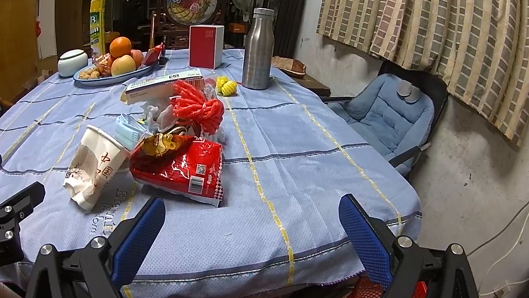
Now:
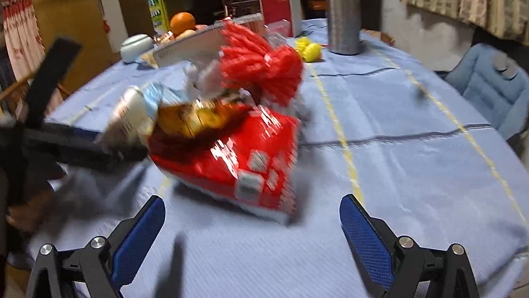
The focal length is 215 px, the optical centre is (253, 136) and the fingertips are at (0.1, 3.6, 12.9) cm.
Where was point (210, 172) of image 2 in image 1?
[173, 177]
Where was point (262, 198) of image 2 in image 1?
[204, 191]
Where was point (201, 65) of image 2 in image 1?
[160, 107]
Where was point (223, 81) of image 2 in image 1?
[174, 119]
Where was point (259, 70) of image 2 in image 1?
[199, 113]
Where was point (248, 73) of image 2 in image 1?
[192, 115]
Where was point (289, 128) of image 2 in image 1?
[218, 150]
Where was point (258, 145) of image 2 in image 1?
[200, 161]
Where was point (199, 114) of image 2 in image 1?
[164, 141]
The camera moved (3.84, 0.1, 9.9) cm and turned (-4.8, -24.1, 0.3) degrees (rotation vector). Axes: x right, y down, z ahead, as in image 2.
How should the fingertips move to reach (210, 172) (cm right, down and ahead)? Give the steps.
Match in image 1: (173, 177)
Lens distortion: too large to triangulate
Estimated depth ≈ 13.6 cm
Right of the camera = (x − centre x) × depth ÷ focal length = (210 − 253) × 13.6 ÷ 215 = -2.7 cm
Down from the camera = (y − centre y) × depth ÷ focal length = (172 − 136) × 13.6 ÷ 215 = 2.3 cm
From the fingertips = (right, down, depth) − fingertips = (-2.7, 2.3, 13.6) − (0.1, 3.6, 12.9) = (-2.8, -1.3, 0.7) cm
Between the fingers? maybe
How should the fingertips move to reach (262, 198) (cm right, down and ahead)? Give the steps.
Match in image 1: (204, 191)
Lens distortion: small
With the camera's turn undone = (204, 191) rotated by (4.8, 24.1, -0.3) degrees = (296, 172)
Parallax in x = 296 − 262 = 34 px
Pixels from centre = 296 − 253 = 43 px
Depth = (focal length × move right − pixels from centre × move ahead) ÷ parallax = (215 × 3.84 − 43 × 9.9) ÷ 34 = (825.6 − 425.7) ÷ 34 = 399.9 ÷ 34 = 11.8 cm
Right of the camera = (x − centre x) × depth ÷ focal length = (262 − 253) × 11.8 ÷ 215 = 0.5 cm
Down from the camera = (y − centre y) × depth ÷ focal length = (198 − 136) × 11.8 ÷ 215 = 3.4 cm
From the fingertips = (right, down, depth) − fingertips = (0.5, 3.4, 11.8) − (0.1, 3.6, 12.9) = (0.4, -0.2, -1.1) cm
Between the fingers? yes
